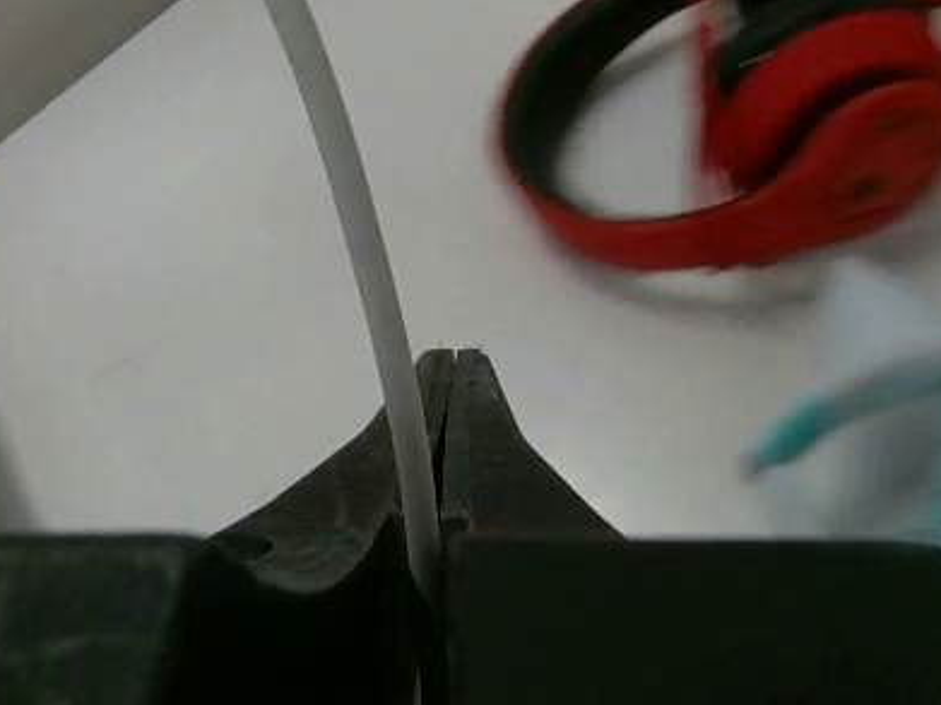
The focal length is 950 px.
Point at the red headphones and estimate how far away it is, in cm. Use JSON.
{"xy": [831, 92], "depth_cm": 29.9}
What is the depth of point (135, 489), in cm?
40.3
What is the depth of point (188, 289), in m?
0.468
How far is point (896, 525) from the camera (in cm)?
28.4
